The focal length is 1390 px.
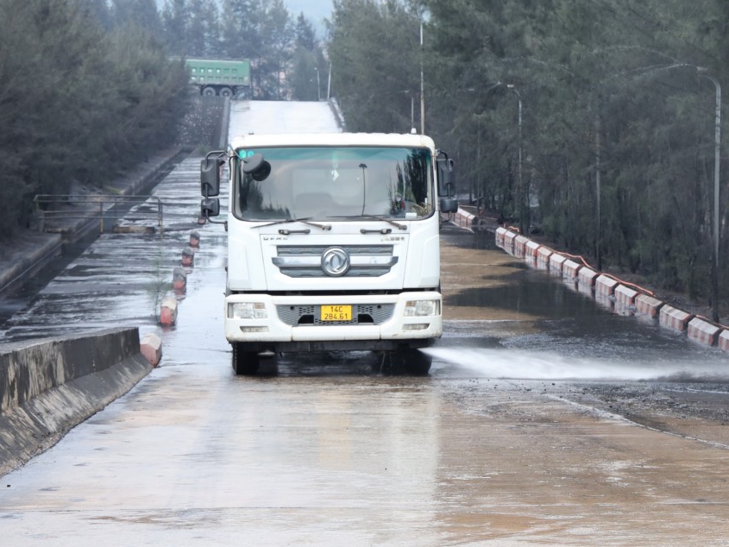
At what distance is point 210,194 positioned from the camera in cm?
1647

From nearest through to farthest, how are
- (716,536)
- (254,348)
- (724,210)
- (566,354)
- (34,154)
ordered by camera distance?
(716,536), (254,348), (566,354), (724,210), (34,154)

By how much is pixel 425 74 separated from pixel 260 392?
172 feet

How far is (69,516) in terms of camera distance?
6984 millimetres

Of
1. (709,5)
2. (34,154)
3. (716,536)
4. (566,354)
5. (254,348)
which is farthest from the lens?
(34,154)

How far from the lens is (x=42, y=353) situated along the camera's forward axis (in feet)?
37.2

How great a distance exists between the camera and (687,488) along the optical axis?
7.68 m

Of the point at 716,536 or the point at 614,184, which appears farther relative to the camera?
the point at 614,184

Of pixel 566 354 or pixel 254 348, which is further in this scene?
pixel 566 354

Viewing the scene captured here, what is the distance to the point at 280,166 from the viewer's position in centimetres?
1623

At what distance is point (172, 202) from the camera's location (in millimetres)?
71971

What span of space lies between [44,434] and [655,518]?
204 inches

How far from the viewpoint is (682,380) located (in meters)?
17.3

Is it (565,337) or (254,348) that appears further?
(565,337)

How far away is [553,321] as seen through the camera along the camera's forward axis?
28121 mm

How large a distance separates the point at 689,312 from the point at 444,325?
665 cm

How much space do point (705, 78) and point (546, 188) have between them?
21.1m

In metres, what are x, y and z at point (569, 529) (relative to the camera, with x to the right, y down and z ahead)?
(0.96, 1.20, 6.52)

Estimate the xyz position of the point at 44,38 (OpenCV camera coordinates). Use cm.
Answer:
(-1148, -843, 4997)

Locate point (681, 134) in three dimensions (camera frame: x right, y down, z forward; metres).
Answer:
(7.76, -3.41, 33.91)

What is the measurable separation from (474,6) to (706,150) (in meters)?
28.8

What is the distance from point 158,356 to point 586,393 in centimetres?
759

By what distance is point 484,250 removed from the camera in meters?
47.7
